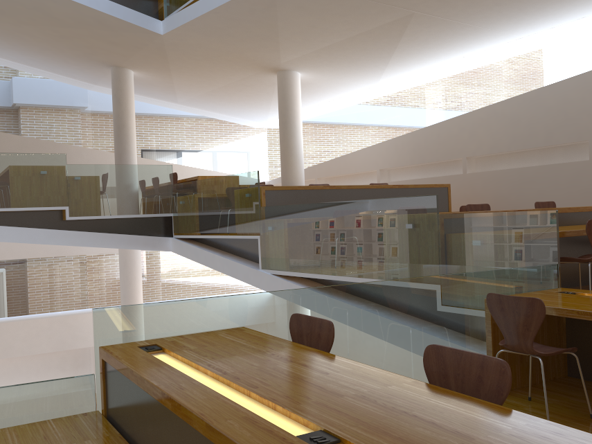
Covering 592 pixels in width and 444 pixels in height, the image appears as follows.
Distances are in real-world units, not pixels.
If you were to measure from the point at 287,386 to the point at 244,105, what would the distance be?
12.4 m

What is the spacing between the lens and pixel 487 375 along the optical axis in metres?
2.02

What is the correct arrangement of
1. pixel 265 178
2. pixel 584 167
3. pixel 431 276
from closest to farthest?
pixel 431 276 < pixel 584 167 < pixel 265 178

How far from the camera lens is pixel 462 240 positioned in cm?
504

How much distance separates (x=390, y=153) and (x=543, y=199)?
339 cm

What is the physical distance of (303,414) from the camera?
178 cm

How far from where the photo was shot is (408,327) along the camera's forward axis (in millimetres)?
3780

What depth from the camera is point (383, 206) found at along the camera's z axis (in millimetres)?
5777

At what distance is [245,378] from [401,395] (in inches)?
22.8

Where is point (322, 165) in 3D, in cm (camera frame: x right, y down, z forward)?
(58, -123, 1349)

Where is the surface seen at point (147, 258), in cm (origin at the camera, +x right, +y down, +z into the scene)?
(-346, 84, 1420)

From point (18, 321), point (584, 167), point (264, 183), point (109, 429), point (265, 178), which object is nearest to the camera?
point (109, 429)

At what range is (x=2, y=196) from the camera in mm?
8375

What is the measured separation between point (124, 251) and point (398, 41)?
254 inches

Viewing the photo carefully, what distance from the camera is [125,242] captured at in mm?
9265

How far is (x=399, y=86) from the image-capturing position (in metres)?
11.4

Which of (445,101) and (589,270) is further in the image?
(445,101)

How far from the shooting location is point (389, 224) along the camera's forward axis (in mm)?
5720

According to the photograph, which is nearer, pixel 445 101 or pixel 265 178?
pixel 445 101

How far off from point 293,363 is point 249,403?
0.45 m

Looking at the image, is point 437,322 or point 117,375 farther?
point 437,322

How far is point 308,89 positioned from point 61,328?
7.22m

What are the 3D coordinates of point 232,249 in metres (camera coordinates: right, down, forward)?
(-0.88, 0.38, 8.59)
